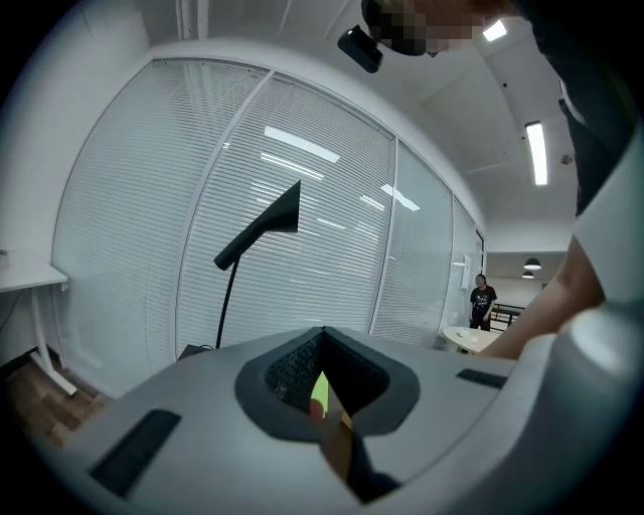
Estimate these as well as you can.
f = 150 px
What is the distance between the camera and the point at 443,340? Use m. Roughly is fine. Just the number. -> 1.20
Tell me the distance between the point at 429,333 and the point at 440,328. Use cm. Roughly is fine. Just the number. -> 24
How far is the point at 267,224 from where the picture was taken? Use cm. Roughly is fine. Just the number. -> 36
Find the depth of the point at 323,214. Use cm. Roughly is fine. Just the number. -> 74
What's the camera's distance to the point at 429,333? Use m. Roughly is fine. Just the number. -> 1.19
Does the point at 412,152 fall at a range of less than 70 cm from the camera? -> No
